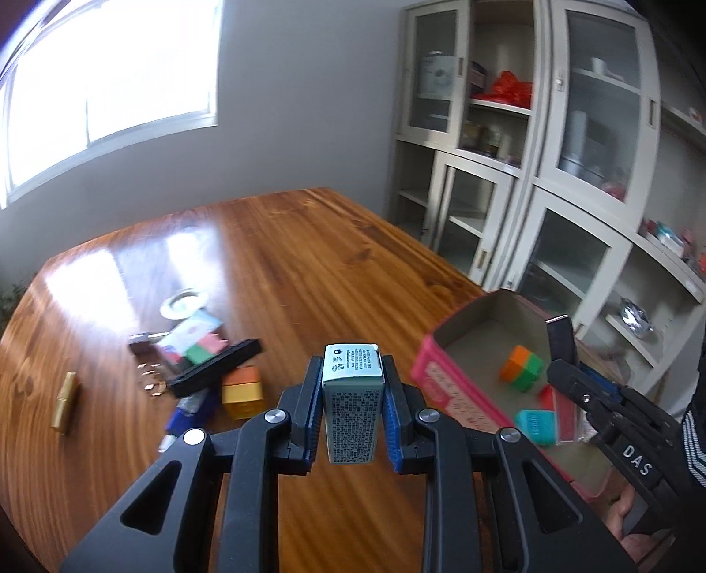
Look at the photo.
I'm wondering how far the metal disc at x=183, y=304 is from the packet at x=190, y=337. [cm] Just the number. 8
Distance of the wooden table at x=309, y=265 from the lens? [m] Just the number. 0.44
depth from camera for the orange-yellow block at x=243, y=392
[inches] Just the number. 8
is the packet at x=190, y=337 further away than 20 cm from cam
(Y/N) Y
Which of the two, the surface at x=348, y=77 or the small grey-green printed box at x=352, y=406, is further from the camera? surface at x=348, y=77
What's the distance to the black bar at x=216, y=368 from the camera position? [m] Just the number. 0.22
